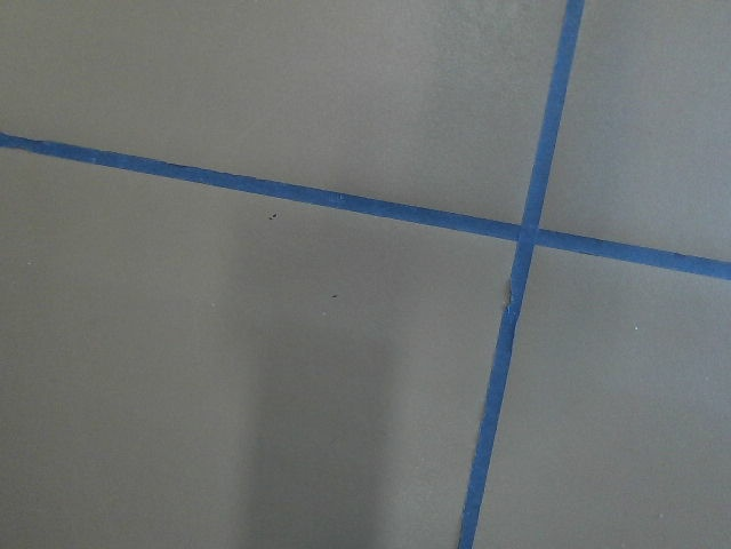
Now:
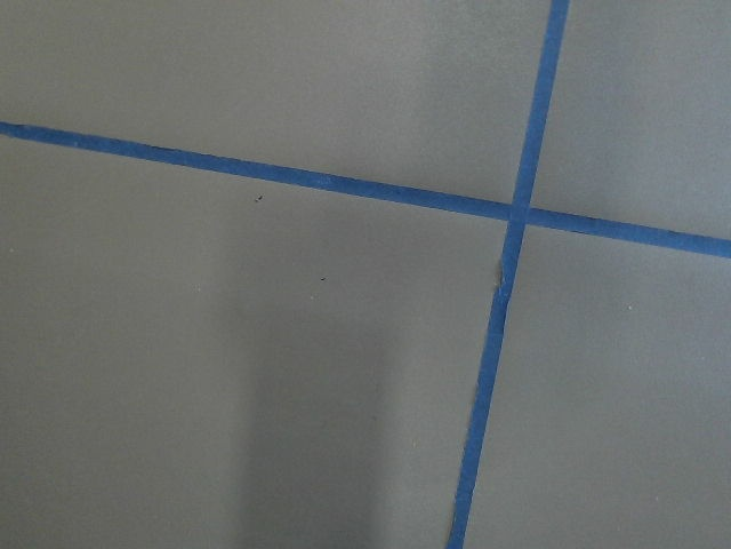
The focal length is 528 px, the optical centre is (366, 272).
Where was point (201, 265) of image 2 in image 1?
[215, 281]
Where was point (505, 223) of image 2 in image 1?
[514, 244]
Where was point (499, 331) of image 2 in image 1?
[507, 349]
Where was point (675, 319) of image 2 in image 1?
[680, 340]
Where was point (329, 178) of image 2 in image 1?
[342, 198]
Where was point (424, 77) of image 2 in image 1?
[436, 100]
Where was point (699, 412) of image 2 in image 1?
[703, 431]
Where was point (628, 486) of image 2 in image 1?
[633, 503]
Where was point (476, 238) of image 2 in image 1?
[486, 258]
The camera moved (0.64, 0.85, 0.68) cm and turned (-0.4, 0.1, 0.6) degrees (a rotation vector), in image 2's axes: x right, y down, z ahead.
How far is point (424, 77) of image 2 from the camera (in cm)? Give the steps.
In image 1: (436, 100)
Lens distortion: small
Without the rotation = (436, 100) rotated by (0.4, -0.1, -0.6) degrees = (433, 95)
Disparity in y = 95 − 77 = 18 px
Pixels from centre = 95 − 272 = -177 px
Depth = (focal length × move down − pixels from centre × move ahead) / disparity = (528 × 0.85 − (-177) × 0.68) / 18 = (448.8 − (-120.36)) / 18 = 569.16 / 18 = 31.6 cm
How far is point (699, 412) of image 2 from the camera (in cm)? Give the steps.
In image 1: (703, 431)
Lens distortion: small
Without the rotation = (703, 431) rotated by (0.4, -0.1, -0.6) degrees = (703, 423)
Disparity in y = 423 − 412 = 11 px
Pixels from centre = 423 − 272 = 151 px
Depth = (focal length × move down − pixels from centre × move ahead) / disparity = (528 × 0.85 − 151 × 0.68) / 11 = (448.8 − 102.68) / 11 = 346.12 / 11 = 31.5 cm
